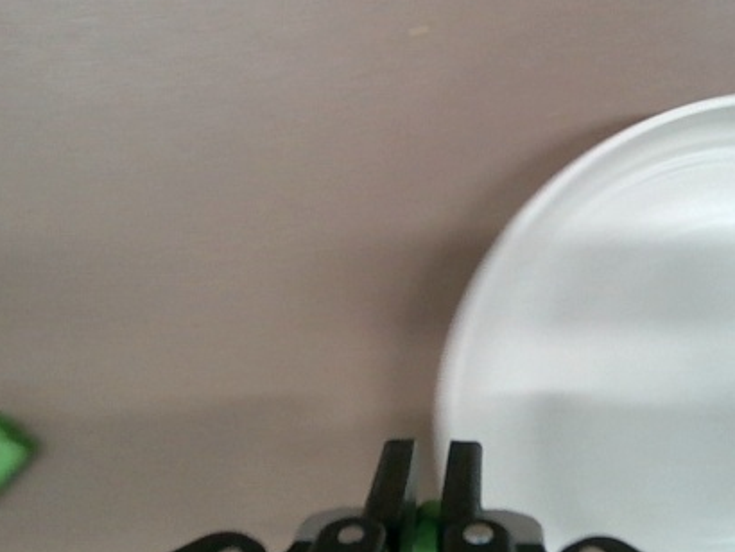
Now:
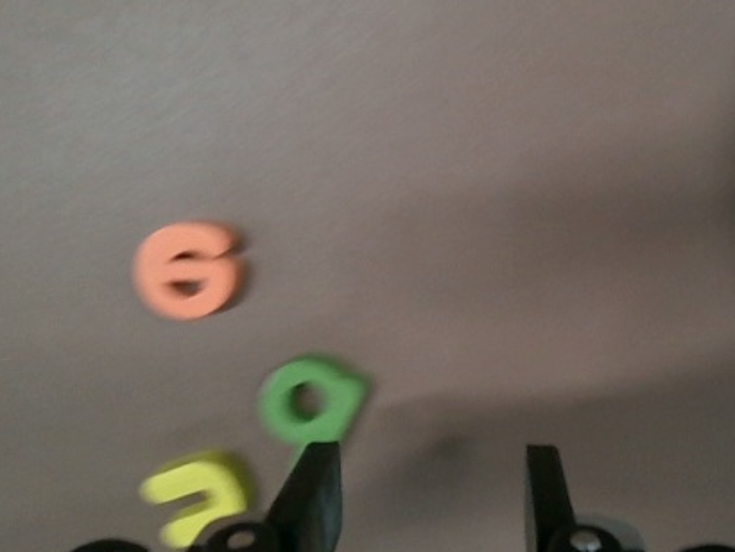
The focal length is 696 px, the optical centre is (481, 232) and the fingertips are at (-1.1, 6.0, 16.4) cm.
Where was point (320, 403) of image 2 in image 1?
out of view
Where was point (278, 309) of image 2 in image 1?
out of view
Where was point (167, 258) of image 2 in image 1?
out of view
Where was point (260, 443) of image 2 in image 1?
out of view
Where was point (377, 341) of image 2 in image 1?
[52, 415]
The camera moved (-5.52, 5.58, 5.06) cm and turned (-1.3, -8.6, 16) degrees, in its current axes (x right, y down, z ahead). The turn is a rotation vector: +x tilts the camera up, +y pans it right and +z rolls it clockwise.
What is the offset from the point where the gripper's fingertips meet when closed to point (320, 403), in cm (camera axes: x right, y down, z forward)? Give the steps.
In image 1: out of view, so can't triangulate
Estimated depth: about 19.4 cm
Right of the camera = (x - centre x) * depth / focal length = (320 - 481) * 19.4 / 696 = -4.5 cm
Down from the camera = (y - centre y) * depth / focal length = (403 - 232) * 19.4 / 696 = 4.8 cm
Offset = (right, down, depth) - fingertips = (-4.5, 4.8, 19.4) - (-1.1, 6.0, 16.4) = (-3.4, -1.2, 3.0) cm
Would closing now pinch that exact spot? no
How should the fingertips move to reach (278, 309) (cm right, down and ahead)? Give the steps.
In image 1: out of view, so can't triangulate
Estimated depth: about 19.2 cm
Right of the camera = (x - centre x) * depth / focal length = (278 - 481) * 19.2 / 696 = -5.6 cm
Down from the camera = (y - centre y) * depth / focal length = (309 - 232) * 19.2 / 696 = 2.1 cm
Offset = (right, down, depth) - fingertips = (-5.6, 2.1, 19.2) - (-1.1, 6.0, 16.4) = (-4.5, -3.9, 2.8) cm
Would closing now pinch that exact spot? no
